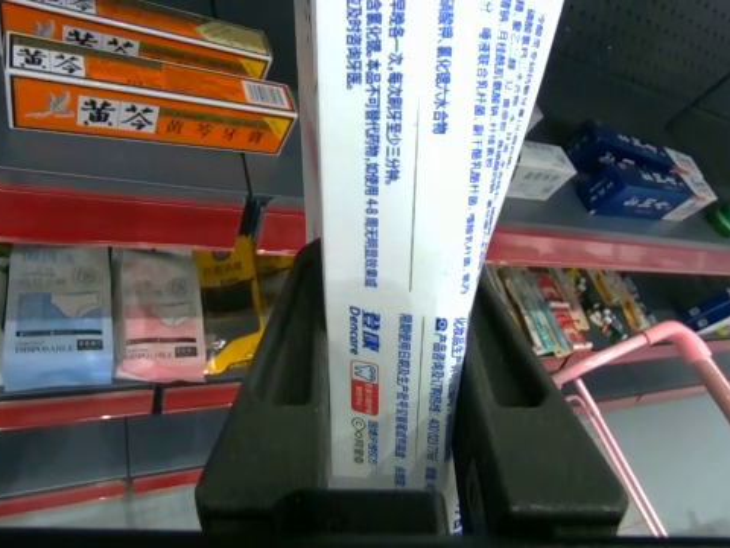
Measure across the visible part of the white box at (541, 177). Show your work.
Physical span ~ 5.9 cm
Edge pixels: (539, 200), (546, 145)
Apparent span = sqrt((546 - 539)**2 + (200 - 145)**2) = 55 px
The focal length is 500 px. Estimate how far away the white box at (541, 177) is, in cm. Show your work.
Depth = focal length * physical span / apparent span = 500 * 5.9 / 55 = 53.6 cm
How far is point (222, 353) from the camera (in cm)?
72.2
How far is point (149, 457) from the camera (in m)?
1.002
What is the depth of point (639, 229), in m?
0.643
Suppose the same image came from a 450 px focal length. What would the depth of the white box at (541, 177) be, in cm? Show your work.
Depth = focal length * physical span / apparent span = 450 * 5.9 / 55 = 48.3 cm
